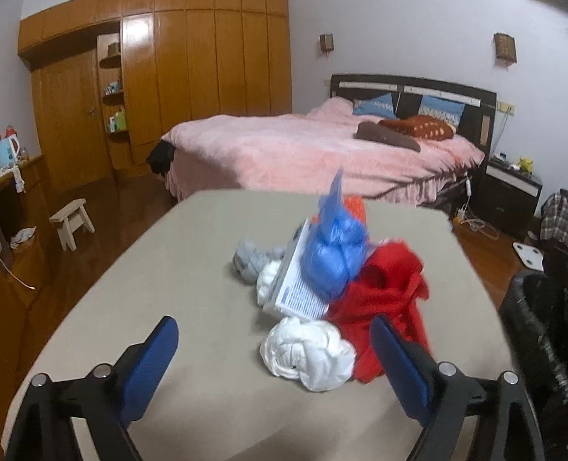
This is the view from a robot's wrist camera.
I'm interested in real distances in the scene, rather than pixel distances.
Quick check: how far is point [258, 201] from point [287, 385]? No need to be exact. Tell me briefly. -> Just about 39 centimeters.
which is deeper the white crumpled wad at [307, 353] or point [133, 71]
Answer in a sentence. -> It's point [133, 71].
